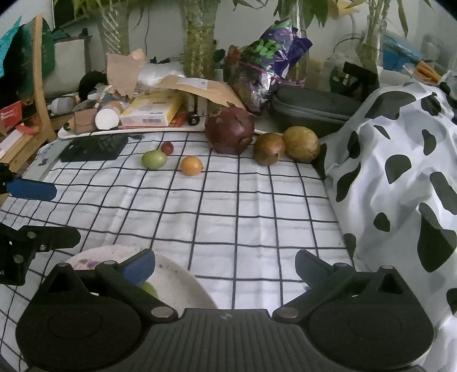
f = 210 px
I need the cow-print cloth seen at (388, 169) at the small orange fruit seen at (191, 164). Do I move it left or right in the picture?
left
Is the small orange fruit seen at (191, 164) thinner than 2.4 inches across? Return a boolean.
true
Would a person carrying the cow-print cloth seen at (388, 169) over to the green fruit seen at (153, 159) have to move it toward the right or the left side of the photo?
left
